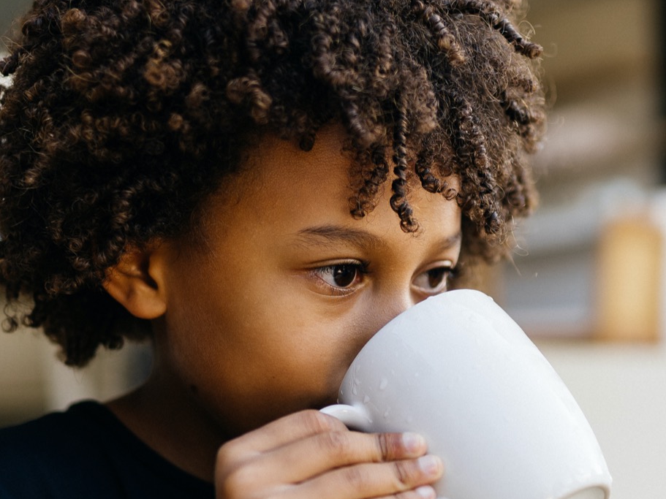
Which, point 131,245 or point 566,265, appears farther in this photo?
point 566,265

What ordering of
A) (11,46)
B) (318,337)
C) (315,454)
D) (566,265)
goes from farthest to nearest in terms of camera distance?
(566,265)
(11,46)
(318,337)
(315,454)

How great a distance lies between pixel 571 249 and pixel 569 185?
3.85 m

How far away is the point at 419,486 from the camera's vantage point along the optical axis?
524 mm

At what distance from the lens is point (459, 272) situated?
83cm

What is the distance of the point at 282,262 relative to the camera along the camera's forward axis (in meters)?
0.60

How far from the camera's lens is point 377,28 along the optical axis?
62 cm

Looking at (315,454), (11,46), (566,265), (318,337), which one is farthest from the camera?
(566,265)

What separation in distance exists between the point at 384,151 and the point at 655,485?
49.1 inches

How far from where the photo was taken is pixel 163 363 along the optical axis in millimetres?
730

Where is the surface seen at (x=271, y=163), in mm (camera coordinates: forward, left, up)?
(622, 32, 45)

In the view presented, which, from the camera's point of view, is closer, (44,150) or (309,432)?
(309,432)

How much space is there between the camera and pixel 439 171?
63 cm

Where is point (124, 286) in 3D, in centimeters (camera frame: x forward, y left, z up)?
(70, 12, -2)

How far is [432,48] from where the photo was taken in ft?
2.10

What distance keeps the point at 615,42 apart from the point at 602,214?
469 cm

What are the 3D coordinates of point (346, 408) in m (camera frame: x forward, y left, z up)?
(0.56, -0.01, -0.08)

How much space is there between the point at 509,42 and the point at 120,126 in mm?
232

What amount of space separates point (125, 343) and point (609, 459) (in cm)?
99

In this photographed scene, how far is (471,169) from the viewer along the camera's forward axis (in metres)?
0.64

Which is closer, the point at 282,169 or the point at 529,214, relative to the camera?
the point at 282,169

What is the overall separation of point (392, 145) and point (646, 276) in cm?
197

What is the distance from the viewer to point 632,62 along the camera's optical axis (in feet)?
23.9
